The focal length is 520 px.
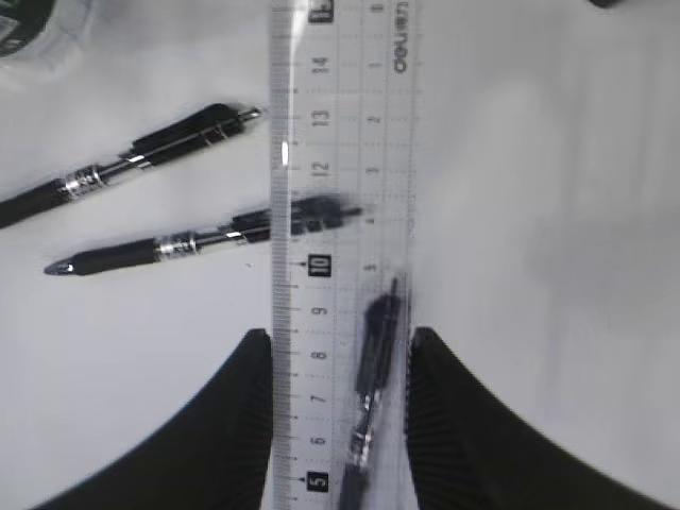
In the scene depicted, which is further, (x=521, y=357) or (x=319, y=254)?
(x=521, y=357)

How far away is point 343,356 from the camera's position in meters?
0.125

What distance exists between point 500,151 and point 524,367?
9.9 cm

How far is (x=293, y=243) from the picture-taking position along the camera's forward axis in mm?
122

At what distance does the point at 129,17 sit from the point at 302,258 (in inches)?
6.59

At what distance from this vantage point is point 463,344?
24.1 cm

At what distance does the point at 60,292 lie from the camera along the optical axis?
0.826 ft

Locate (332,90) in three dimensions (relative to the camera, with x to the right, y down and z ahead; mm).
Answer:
(-2, -32, 116)

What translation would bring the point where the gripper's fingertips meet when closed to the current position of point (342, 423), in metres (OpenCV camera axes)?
(0.001, 0.021, 0.007)

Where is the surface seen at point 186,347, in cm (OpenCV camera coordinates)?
(-7.5, 5.5, 25.2)

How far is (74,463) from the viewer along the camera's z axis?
0.267 metres

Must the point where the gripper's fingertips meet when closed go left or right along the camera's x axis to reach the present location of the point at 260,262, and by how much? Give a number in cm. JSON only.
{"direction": "left", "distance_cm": 3.7}

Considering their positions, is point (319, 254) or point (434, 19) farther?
point (434, 19)

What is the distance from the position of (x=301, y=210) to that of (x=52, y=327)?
0.195m

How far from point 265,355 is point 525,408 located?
183mm

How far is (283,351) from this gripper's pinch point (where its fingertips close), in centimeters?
1.4

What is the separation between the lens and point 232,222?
234mm

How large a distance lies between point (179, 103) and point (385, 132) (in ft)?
0.479

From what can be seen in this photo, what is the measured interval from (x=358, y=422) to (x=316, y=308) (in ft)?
0.099

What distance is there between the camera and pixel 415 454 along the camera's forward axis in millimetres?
105

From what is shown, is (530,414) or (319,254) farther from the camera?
(530,414)

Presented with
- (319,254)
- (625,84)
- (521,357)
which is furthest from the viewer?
(521,357)

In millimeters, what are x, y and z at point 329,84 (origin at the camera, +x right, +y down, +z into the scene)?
(-3, -33, 116)

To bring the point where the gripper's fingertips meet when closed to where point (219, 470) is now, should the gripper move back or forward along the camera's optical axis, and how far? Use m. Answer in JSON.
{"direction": "back", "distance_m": 0.053}

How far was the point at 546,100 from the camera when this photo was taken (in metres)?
0.222

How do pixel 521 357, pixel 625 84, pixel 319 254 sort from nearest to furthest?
pixel 319 254, pixel 625 84, pixel 521 357

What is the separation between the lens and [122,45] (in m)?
0.230
